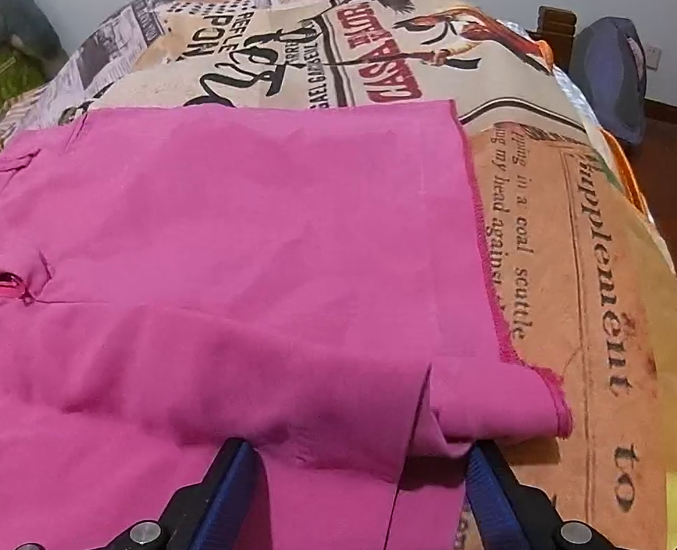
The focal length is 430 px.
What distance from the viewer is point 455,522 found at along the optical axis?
0.098m

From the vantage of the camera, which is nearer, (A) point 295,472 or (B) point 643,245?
(A) point 295,472

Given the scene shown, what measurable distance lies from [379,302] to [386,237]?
3.4 cm

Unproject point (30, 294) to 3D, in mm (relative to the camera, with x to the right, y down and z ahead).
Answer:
(-118, 2, 134)

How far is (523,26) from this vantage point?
3.785 feet

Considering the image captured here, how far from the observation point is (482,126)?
0.741ft

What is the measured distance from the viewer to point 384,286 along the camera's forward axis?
0.146 m

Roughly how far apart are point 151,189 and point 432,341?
0.142 meters

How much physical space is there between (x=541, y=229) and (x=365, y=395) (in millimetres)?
124

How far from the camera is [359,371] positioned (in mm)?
101

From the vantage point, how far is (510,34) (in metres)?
0.365

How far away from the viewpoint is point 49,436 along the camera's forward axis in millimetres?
110

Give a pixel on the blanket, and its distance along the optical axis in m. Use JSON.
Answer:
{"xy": [614, 273], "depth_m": 0.160}

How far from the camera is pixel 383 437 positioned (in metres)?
0.099

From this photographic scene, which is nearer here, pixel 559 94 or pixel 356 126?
pixel 356 126

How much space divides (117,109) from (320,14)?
11.06 inches

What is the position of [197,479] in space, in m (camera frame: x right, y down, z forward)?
(-0.040, 0.055, 0.105)

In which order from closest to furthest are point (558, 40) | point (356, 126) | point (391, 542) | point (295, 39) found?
point (391, 542)
point (356, 126)
point (295, 39)
point (558, 40)
